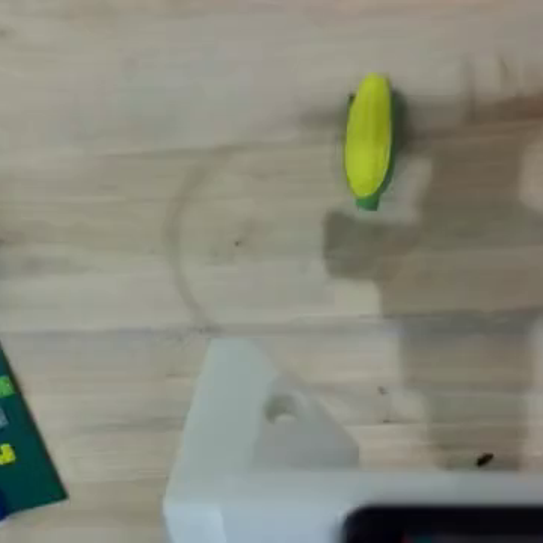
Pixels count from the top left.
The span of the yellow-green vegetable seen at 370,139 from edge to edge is 3.5 centimeters.
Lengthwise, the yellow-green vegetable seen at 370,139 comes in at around 9.0 centimeters.
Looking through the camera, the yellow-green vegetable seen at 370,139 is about 36.4 centimeters away.
